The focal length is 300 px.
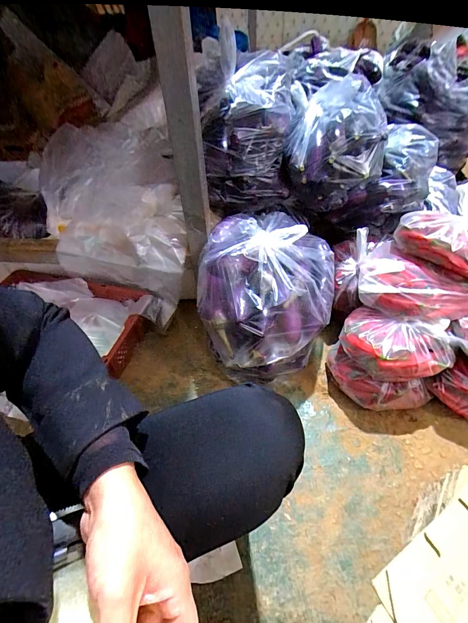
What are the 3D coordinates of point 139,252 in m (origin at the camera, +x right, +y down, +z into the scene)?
(-0.233, -0.144, 0.729)

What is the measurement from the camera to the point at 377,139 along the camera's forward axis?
67.3 centimetres

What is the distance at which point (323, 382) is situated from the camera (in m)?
0.779

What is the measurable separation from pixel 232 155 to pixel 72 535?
710mm

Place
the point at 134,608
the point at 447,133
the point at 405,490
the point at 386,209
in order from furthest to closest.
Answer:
the point at 447,133, the point at 386,209, the point at 405,490, the point at 134,608

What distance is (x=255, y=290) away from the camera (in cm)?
58.4

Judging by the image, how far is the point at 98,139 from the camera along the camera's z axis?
0.789 meters

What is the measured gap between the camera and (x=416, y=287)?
641 millimetres

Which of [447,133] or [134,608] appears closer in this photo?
[134,608]

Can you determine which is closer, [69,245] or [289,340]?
[289,340]

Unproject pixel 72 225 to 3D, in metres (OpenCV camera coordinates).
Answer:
(-0.412, -0.221, 0.760)

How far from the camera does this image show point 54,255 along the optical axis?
78.2cm

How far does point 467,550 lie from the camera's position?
32.0 centimetres

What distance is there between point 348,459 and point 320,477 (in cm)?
7.5

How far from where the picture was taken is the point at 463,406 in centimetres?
63.9

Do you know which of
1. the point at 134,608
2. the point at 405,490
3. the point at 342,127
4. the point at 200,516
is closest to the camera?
the point at 134,608

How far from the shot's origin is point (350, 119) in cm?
66.1

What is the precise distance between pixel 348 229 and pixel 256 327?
1.480 ft

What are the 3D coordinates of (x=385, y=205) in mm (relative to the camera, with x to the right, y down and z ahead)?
(383, -269, 748)

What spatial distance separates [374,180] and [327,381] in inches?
20.26

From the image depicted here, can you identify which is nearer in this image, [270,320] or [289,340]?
[270,320]

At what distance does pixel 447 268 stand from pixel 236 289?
438mm

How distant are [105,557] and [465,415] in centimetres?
74.9
